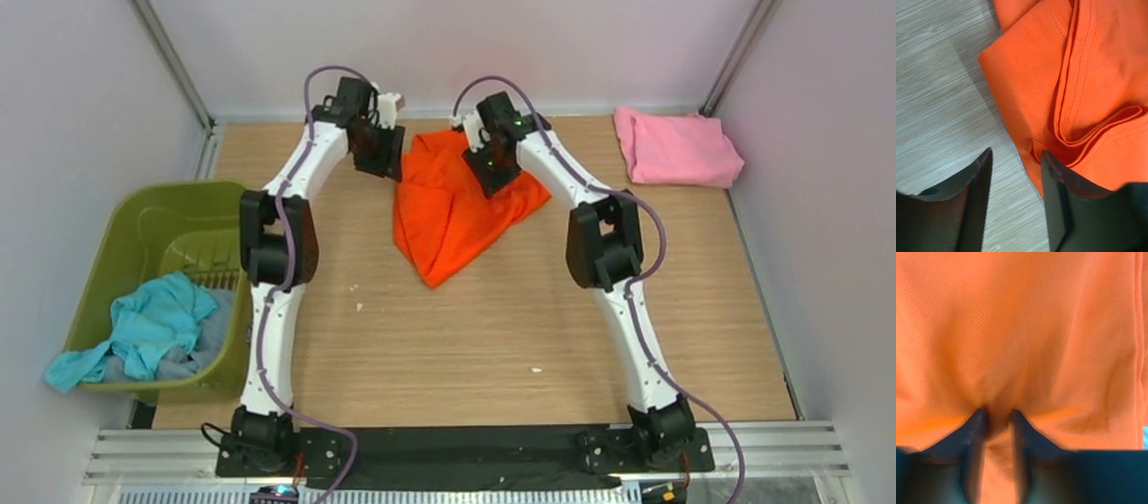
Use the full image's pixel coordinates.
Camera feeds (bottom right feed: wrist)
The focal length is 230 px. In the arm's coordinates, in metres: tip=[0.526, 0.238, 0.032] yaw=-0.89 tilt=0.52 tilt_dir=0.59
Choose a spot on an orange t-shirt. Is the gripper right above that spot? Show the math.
Orange t-shirt: at (989, 320)
Spot straight below the gripper: (997, 413)
Error right in the picture ≈ -0.003 m
Error up in the picture ≈ 0.059 m
Picture right, in the arm's axes = (cos(yaw), sin(yaw)) = (cos(-0.89), sin(-0.89)) = (0.629, -0.777)
Picture up, in the arm's axes = (-sin(yaw), cos(yaw)) = (0.777, 0.629)
Move = error right × picture right + error up × picture up = -0.003 × (0.629, -0.777) + 0.059 × (0.777, 0.629) = (0.044, 0.039) m
Target = tip + move = (0.526, 0.238) + (0.044, 0.039) = (0.570, 0.277) m
Distance to move = √(0.044² + 0.039²) = 0.059 m
Lined up (within 0.02 m)? 0.059 ≥ 0.02, so no
